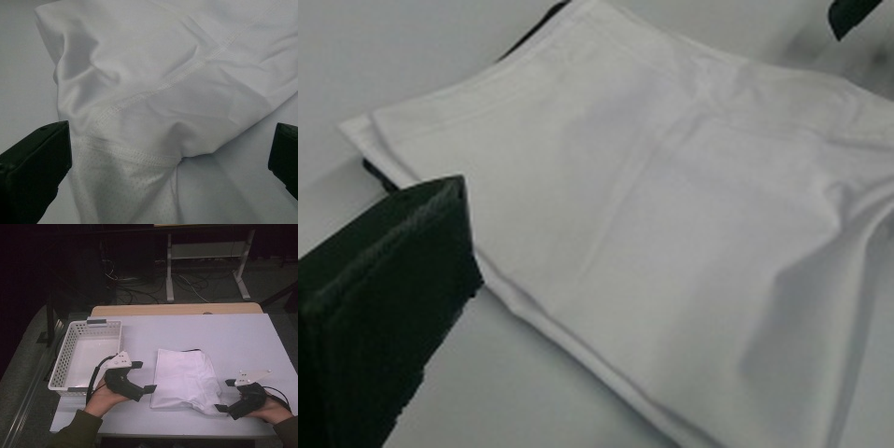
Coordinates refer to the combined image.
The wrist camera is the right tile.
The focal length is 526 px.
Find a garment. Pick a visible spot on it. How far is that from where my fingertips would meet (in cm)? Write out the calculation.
Where the fingertips would meet: at (728, 190), depth ≈ 11.2 cm
Garment: at (677, 197), depth ≈ 25.3 cm
Forward = object depth - fingertip depth = 25.3 - 11.2 = 14.1 cm
Right of the fingertips ≈ -1.1 cm
Down from the fingertips ≈ 1.2 cm
Straight-line distance = sqrt(forward^2 + right^2 + down^2) = sqrt(14.1^2 + (-1.1)^2 + 1.2^2) = 14.2 cm
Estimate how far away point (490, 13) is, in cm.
33.8
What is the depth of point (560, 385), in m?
0.19
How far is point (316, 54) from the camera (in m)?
0.29
